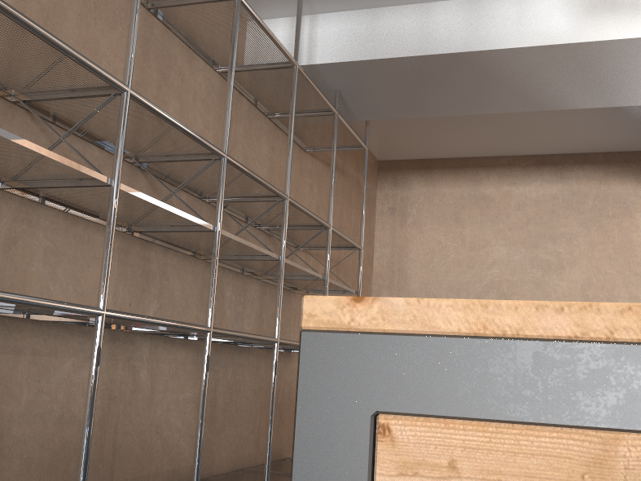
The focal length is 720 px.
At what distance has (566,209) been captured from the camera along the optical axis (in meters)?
5.22

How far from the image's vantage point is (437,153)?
5494 mm

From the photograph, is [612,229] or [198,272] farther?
[612,229]

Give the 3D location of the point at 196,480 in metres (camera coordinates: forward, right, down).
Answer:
(2.19, -0.38, 0.73)

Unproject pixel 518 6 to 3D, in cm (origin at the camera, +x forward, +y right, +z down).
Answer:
(301, 83, -98)

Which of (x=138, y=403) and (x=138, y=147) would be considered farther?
(x=138, y=403)

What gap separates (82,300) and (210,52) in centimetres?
130

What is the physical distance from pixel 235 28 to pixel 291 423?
2.29 m

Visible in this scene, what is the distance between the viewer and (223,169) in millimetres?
2368

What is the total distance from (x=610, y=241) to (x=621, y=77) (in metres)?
2.15

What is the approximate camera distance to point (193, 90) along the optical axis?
2.94 m

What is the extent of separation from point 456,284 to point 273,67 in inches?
112

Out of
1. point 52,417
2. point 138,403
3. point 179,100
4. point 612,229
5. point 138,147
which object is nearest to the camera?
point 52,417

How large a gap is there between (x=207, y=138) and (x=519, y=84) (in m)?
1.46

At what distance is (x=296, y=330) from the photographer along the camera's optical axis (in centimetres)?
403

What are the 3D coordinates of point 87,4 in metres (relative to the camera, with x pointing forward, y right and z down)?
(2.30, -0.73, -0.74)

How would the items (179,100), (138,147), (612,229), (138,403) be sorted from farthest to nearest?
(612,229) → (179,100) → (138,403) → (138,147)

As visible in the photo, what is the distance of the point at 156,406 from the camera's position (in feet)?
8.77

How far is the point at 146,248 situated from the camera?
2.61 metres

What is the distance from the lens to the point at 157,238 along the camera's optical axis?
264 cm

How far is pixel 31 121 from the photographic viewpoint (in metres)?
2.06

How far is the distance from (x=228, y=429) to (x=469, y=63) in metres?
1.94

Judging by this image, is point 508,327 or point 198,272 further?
point 198,272
